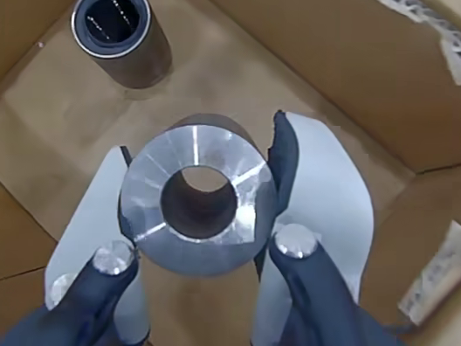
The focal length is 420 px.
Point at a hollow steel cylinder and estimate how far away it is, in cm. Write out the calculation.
Location: (157, 230)
Opposite edges: (146, 144), (253, 258)
Size in pixels = √((253 - 146)² + (258 - 144)²) = 156 px
Physical size ≈ 3.7 cm
Distance from the camera = focal length · physical size / size in pixels = 420 · 3.7 / 156 = 10.0 cm
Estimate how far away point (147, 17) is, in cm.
25.2
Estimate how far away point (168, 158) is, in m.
0.101
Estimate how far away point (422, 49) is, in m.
0.168
